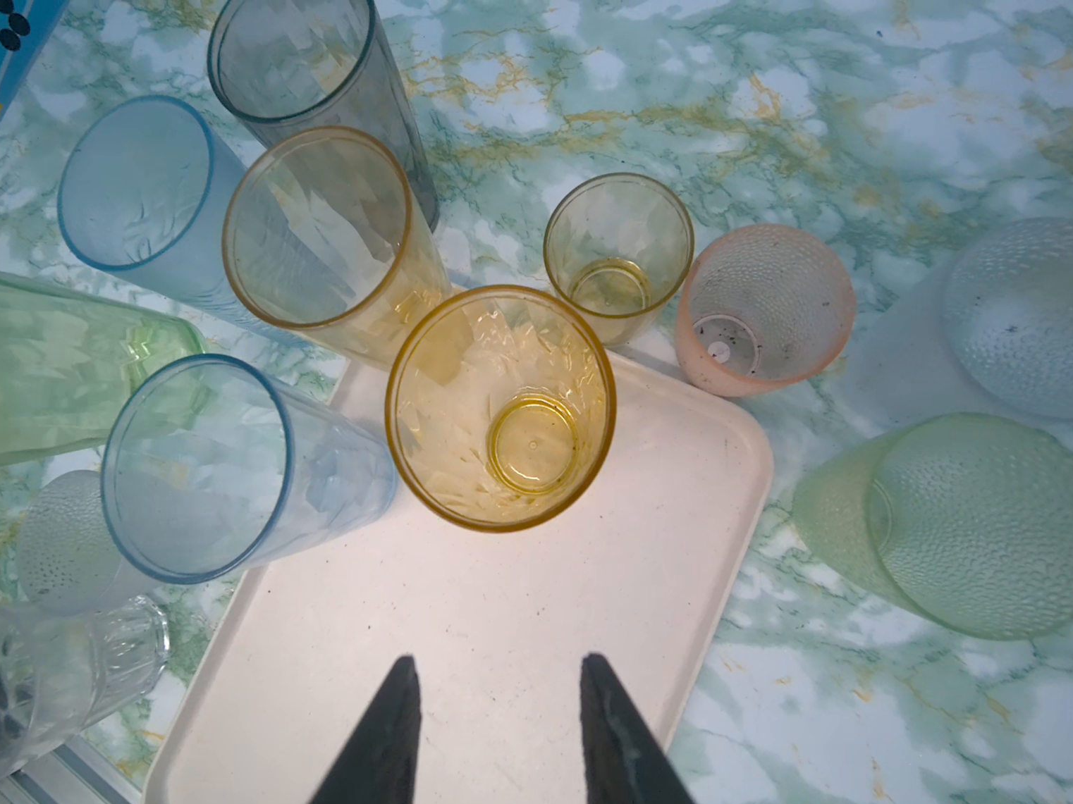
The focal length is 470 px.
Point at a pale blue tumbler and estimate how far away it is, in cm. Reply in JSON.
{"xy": [151, 174], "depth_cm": 25.1}
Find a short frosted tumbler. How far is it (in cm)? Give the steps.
Location: (955, 515)
Opposite edges: (917, 612), (997, 417)
Size in pixels = √((997 − 917)² + (612 − 417)²) = 211 px
Real size ≈ 7.6 cm
Depth = focal length × real size / size in pixels = 470 × 7.6 / 211 = 16.9 cm
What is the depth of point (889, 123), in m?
0.301
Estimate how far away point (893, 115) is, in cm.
30.1
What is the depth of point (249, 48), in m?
0.235
